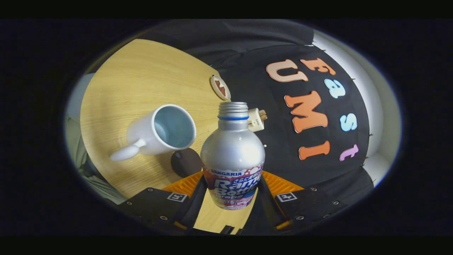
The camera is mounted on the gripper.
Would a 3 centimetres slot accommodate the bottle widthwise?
Nope

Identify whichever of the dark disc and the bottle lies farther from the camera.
The dark disc

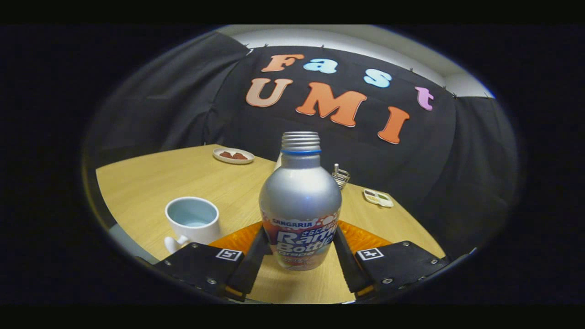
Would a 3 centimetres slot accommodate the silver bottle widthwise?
Nope

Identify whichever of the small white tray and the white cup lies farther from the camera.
The small white tray

